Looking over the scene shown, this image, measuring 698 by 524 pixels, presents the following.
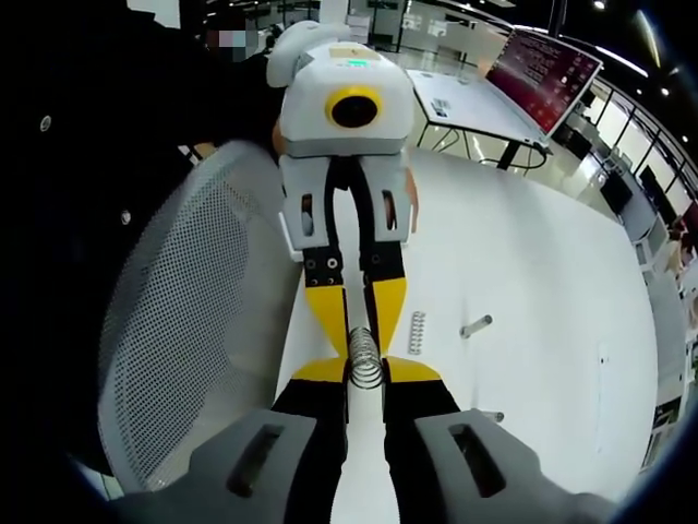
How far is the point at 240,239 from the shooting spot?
0.770 ft

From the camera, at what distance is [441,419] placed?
2.02 inches

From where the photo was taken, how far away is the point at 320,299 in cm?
12.7

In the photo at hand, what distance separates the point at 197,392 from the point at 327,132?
0.852ft

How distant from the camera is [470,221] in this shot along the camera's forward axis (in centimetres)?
37.1

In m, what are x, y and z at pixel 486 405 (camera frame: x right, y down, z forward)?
(0.162, 0.189, 0.212)

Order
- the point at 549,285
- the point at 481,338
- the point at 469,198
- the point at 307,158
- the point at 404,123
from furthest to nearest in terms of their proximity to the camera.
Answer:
the point at 469,198, the point at 549,285, the point at 481,338, the point at 307,158, the point at 404,123

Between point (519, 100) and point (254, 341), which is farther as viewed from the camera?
point (519, 100)

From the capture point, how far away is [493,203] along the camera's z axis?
405 mm

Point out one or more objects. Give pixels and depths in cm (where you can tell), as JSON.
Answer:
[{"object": "pin", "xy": [476, 324], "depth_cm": 23.3}, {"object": "spring", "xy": [365, 359]}]

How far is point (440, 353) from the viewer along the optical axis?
0.251 m

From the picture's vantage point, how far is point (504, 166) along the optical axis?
22.09 inches

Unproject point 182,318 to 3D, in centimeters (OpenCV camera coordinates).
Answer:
(-16.7, 5.9, 16.4)

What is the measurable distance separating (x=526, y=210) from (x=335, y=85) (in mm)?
506

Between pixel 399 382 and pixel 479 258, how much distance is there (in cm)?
30.9

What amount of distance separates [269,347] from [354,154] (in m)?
0.251

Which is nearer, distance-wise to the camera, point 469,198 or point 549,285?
point 549,285

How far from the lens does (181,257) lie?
0.166 meters
